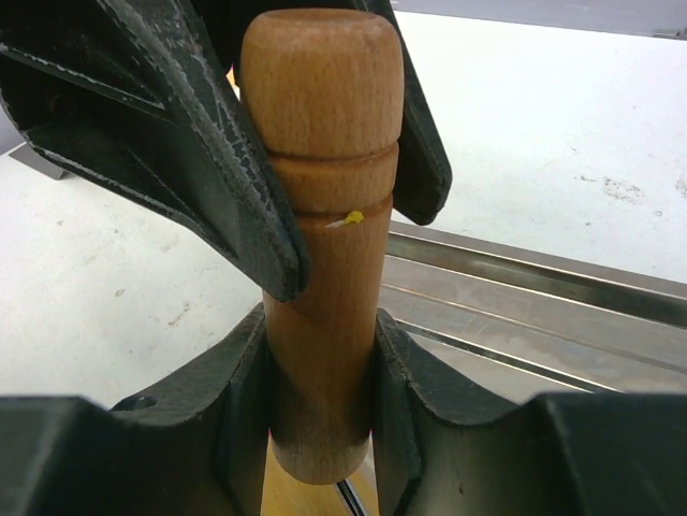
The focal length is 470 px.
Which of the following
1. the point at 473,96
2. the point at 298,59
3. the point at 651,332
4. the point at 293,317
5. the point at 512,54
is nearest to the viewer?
the point at 298,59

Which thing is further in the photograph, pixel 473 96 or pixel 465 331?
pixel 473 96

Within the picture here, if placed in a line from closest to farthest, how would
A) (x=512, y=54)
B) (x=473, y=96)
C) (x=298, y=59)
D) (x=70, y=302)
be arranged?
(x=298, y=59) < (x=70, y=302) < (x=473, y=96) < (x=512, y=54)

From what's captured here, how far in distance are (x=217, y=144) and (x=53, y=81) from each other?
0.184 ft

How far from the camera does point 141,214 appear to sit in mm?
357

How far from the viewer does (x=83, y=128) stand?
0.10m

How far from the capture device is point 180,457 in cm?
5.1

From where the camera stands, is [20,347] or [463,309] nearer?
[463,309]

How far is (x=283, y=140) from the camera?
7.7 cm

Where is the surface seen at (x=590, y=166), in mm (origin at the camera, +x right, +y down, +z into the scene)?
(152, -56, 288)

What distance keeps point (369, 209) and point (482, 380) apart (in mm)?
151

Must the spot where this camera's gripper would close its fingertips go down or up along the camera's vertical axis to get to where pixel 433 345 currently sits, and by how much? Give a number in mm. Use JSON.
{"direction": "down", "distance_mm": 25}

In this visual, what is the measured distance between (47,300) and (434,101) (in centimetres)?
32.2

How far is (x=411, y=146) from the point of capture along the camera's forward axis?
0.09 m

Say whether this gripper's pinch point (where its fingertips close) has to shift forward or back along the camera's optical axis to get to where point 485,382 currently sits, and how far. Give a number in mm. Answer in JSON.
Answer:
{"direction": "forward", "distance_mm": 63}

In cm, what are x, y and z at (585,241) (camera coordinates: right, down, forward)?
(12.9, -0.9, 25.1)

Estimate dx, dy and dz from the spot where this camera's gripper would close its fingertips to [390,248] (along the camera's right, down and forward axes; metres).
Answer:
(0.034, -0.023, 0.129)

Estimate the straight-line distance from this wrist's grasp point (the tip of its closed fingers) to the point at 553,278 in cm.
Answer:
14.4

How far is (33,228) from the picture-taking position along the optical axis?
0.38 meters

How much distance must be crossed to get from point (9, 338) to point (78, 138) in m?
0.27

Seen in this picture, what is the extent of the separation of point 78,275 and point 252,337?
27.0 cm

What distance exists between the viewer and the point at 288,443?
120 millimetres

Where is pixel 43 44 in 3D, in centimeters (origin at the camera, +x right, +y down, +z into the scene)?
(-6.2, -4.4, 9.4)

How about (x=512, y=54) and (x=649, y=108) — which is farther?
(x=512, y=54)

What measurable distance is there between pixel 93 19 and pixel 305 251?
0.183 feet

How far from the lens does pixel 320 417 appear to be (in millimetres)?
112

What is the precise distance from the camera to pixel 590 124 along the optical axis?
0.31 metres
